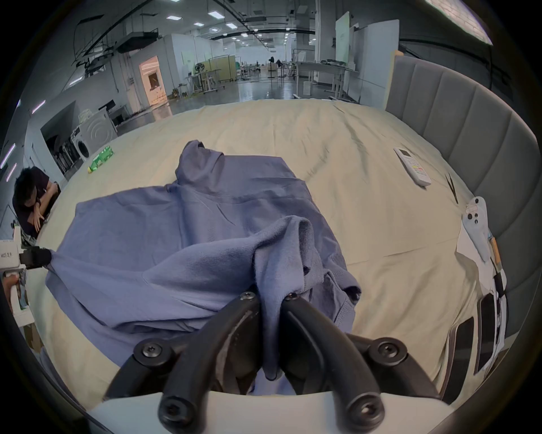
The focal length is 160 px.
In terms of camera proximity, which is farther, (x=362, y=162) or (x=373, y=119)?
(x=373, y=119)

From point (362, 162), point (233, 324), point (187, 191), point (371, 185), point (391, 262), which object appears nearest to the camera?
point (233, 324)

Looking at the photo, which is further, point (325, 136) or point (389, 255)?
point (325, 136)

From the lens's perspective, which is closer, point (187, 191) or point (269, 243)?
point (269, 243)

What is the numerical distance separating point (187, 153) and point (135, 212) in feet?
0.47

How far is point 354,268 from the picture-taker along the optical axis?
15.9 centimetres

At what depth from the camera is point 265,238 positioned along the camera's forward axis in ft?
0.35

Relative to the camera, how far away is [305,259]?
11.2 cm

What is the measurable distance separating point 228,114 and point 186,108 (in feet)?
12.09

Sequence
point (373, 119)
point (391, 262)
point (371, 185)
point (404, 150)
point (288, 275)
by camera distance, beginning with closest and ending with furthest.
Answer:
point (288, 275)
point (391, 262)
point (371, 185)
point (404, 150)
point (373, 119)

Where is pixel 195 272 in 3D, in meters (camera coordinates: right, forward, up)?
(-0.062, 0.116, -0.045)

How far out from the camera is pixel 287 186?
0.721 ft

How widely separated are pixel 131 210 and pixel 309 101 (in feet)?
2.52

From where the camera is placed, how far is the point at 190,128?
437 millimetres

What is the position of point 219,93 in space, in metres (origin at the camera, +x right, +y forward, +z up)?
(-1.432, 3.445, 3.438)

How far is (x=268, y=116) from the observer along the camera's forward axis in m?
0.44

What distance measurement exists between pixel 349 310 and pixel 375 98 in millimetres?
2992

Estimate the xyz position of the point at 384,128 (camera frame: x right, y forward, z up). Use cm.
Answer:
(39.0, 40.6, 30.3)

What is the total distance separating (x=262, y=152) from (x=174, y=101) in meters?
6.13

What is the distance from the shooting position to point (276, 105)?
0.53 metres

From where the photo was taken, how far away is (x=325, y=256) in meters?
0.15

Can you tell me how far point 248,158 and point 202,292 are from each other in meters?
0.22

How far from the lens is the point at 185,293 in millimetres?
120
